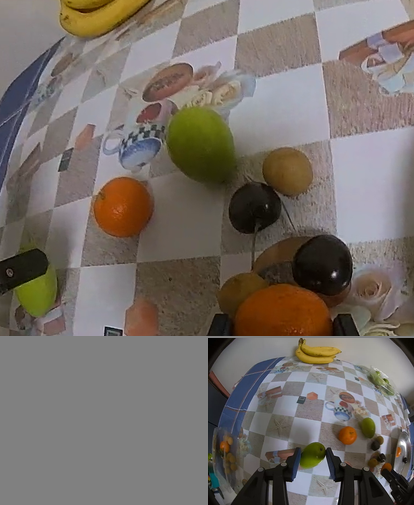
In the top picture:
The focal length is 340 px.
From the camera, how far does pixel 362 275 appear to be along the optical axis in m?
0.136

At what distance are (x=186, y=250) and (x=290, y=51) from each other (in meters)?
0.152

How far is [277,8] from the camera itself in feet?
0.845

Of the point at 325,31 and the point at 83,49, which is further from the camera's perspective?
the point at 83,49

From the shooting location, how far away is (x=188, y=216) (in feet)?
0.677

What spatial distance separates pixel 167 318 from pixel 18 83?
660mm

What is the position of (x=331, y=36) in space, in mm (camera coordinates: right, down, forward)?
(81, -96, 212)

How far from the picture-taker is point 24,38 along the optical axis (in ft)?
1.898

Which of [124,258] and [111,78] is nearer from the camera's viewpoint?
[124,258]

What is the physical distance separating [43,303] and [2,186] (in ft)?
0.906

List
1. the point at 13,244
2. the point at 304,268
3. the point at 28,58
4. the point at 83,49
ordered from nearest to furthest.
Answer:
1. the point at 304,268
2. the point at 13,244
3. the point at 83,49
4. the point at 28,58

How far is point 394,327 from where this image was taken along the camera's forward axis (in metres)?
0.116

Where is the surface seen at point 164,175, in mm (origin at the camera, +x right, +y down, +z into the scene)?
(-30, 4, 235)

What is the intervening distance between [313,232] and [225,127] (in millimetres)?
78

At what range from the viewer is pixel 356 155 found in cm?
16.4

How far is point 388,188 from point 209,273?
106 millimetres

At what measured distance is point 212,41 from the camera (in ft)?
0.917

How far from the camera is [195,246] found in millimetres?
194

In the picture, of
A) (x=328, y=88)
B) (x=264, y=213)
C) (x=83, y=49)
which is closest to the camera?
(x=264, y=213)

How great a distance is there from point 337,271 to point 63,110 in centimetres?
37.0

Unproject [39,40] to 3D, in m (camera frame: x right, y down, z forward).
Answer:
(-0.343, -0.268, 0.585)

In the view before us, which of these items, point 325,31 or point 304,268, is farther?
point 325,31

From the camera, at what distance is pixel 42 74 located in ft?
1.716
